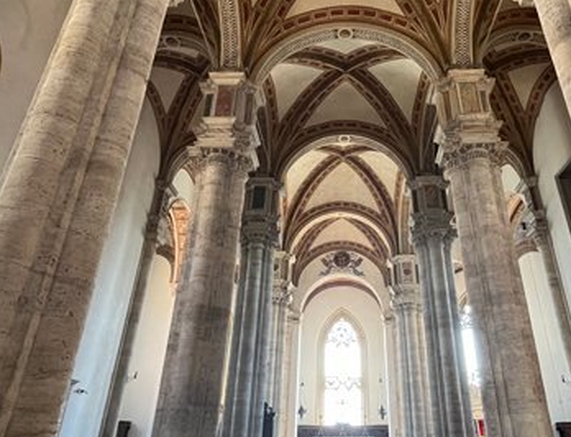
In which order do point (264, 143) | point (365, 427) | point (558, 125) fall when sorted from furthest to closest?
point (365, 427) > point (264, 143) > point (558, 125)

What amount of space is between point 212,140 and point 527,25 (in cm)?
842

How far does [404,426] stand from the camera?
69.9 ft

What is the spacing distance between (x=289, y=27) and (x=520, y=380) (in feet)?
29.9

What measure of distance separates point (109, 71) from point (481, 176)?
286 inches

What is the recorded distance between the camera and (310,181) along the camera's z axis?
70.9 ft

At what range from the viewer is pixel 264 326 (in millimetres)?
15659

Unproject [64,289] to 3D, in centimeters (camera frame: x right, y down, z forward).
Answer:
(-175, 55, 445)

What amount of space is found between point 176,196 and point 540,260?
12195 mm

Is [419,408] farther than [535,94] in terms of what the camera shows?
Yes

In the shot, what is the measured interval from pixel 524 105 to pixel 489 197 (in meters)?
7.09

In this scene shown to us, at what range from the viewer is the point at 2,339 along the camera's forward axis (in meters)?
4.04

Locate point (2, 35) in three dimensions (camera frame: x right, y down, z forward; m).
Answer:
(-5.15, -3.41, 9.71)

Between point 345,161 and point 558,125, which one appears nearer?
point 558,125

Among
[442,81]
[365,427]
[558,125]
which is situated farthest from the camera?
[365,427]

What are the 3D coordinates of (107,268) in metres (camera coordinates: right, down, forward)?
(-4.41, 1.18, 13.72)

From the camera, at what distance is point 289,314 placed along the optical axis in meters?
25.7

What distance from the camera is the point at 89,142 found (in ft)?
16.0

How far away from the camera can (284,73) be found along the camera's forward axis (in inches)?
609

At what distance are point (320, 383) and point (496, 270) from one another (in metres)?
23.3

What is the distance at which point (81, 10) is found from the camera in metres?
5.22

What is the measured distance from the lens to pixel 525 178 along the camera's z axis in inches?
600
